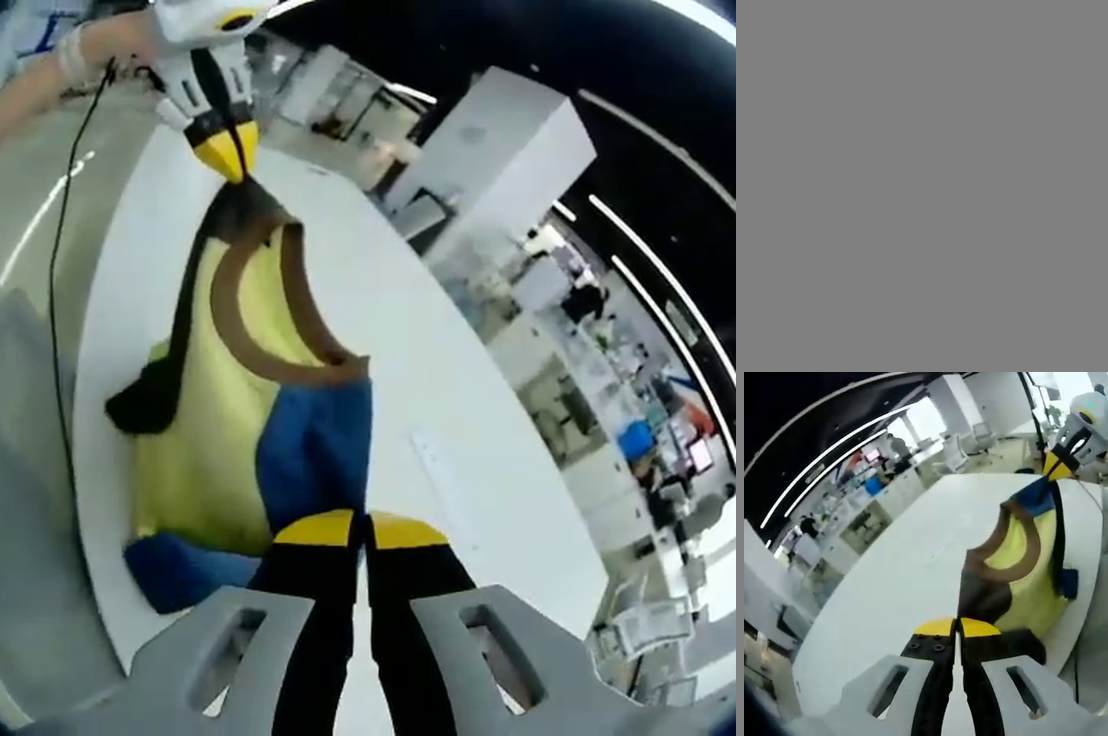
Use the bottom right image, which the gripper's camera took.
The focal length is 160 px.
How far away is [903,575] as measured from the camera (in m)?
0.71

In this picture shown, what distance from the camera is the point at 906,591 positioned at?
25.14 inches

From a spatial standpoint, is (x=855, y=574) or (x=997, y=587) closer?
(x=997, y=587)

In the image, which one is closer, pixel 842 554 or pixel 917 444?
pixel 842 554

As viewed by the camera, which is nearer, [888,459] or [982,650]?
[982,650]

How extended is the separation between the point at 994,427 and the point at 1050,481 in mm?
5330

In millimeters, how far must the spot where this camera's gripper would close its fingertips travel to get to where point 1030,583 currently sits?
85

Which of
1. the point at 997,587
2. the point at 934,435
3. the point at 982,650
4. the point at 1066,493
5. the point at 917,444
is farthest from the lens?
the point at 934,435

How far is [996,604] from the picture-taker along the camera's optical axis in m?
0.13

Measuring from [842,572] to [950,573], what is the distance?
2167 mm

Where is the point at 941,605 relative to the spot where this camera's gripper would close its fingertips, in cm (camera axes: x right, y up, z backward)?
(3.0, -12.0, -38.7)

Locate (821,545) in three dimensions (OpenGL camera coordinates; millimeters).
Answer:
(-1738, 117, -2254)

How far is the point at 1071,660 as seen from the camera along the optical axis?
0.20m

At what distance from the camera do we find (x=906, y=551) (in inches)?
32.35

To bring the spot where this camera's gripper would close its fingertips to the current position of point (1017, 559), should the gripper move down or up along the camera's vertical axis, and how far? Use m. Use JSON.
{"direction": "up", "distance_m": 0.042}

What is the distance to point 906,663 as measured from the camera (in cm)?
5.9

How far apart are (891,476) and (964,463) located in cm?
120.9

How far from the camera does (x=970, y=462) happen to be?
3393mm

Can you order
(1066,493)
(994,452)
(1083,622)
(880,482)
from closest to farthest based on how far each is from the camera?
1. (1083,622)
2. (1066,493)
3. (880,482)
4. (994,452)

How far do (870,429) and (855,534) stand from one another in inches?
199.03

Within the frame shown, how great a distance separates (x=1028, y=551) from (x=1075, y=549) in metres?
0.40

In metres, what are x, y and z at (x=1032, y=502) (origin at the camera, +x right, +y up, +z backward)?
(0.151, 0.076, -0.187)

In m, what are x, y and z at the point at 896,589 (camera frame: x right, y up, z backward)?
(-0.133, -0.151, -0.683)

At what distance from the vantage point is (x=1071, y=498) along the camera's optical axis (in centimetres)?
45.1

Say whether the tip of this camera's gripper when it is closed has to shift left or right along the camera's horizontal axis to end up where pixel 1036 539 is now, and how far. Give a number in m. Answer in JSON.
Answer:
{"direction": "right", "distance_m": 0.116}

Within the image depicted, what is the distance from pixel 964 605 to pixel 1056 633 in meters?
0.34

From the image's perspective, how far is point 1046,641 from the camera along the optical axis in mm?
268
